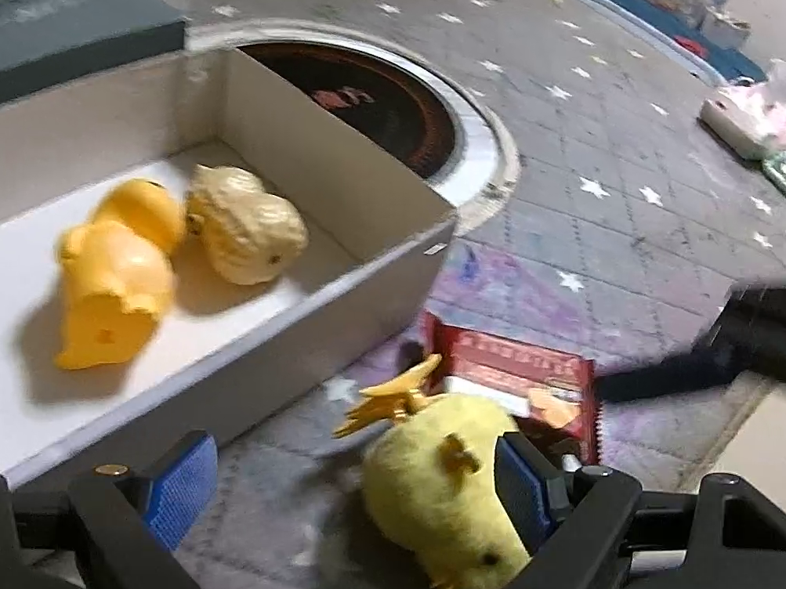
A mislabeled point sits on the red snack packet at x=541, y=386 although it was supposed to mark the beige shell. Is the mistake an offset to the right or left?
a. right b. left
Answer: a
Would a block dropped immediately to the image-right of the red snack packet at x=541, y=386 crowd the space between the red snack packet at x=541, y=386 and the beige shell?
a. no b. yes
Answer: a
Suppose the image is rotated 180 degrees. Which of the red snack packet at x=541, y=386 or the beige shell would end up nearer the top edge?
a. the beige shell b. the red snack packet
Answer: b
